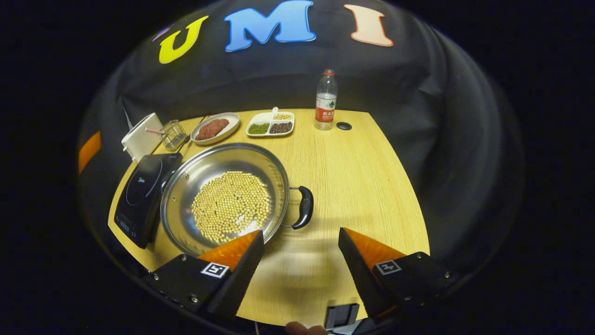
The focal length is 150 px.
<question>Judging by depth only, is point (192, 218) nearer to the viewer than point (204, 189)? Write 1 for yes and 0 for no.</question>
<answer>1</answer>
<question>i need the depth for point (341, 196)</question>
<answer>300mm</answer>
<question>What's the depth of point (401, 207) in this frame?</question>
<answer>268mm</answer>
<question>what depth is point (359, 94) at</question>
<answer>500mm</answer>
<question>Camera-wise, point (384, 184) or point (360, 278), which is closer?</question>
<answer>point (360, 278)</answer>
